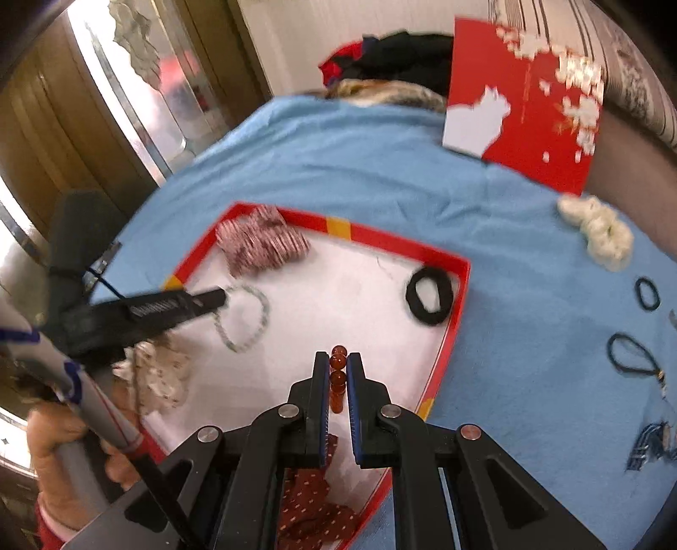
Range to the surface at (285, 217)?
~0.257 m
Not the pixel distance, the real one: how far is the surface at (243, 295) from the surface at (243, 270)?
~0.024 m
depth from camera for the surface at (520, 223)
~0.231 m
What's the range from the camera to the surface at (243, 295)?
~0.234 m
